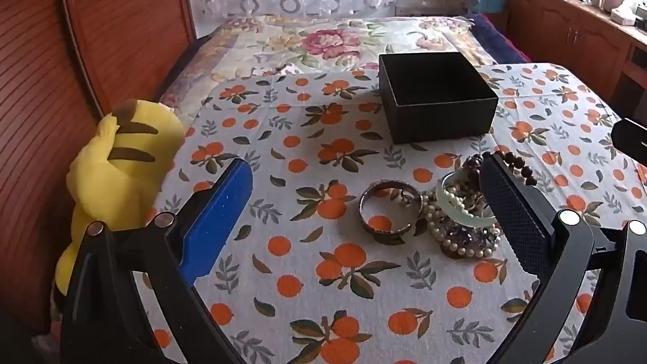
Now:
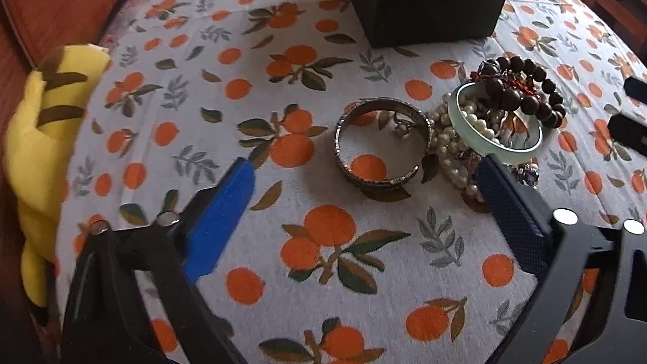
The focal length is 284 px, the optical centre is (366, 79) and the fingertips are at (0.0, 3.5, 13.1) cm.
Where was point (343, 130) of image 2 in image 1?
[366, 199]
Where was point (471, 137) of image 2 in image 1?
[448, 209]
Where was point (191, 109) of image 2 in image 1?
[263, 175]
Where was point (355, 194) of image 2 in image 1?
[369, 238]
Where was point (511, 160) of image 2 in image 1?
[478, 224]
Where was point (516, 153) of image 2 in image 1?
[484, 219]
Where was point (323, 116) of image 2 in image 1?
[354, 189]
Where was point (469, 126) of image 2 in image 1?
[447, 202]
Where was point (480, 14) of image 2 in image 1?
[476, 119]
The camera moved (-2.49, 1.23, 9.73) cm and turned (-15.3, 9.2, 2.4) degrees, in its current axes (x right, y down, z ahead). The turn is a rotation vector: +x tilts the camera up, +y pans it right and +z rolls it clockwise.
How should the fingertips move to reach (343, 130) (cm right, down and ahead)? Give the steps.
In image 1: (366, 199)
Lens distortion: small
Corrected for the turn = (366, 199) rotated by (15.3, -9.2, -2.4) degrees = (325, 118)
Disparity in x = 325 - 343 = -18 px
Pixels from centre = 325 - 366 = -41 px
Depth = (focal length * move right - pixels from centre * move ahead) / disparity = (284 * (-2.49) - (-41) * 9.73) / (-18) = (-707.16 - (-398.93)) / (-18) = -308.23 / (-18) = 17.1 cm
Right of the camera = (x - centre x) * depth / focal length = (343 - 366) * 17.1 / 284 = -1.4 cm
Down from the camera = (y - centre y) * depth / focal length = (130 - 79) * 17.1 / 284 = 3.1 cm
From the fingertips = (right, down, depth) - fingertips = (-1.4, 3.1, 17.1) - (0.0, 3.5, 13.1) = (-1.4, -0.4, 4.0) cm
Between the fingers? no
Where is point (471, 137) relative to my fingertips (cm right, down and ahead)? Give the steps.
In image 1: (448, 209)
Lens distortion: too large to triangulate
Estimated depth ≈ 15.0 cm
Right of the camera ≈ 5.9 cm
Down from the camera ≈ 3.3 cm
From the fingertips = (right, down, depth) - fingertips = (5.9, 3.3, 15.0) - (0.0, 3.5, 13.1) = (5.9, -0.2, 1.9) cm
Between the fingers? no
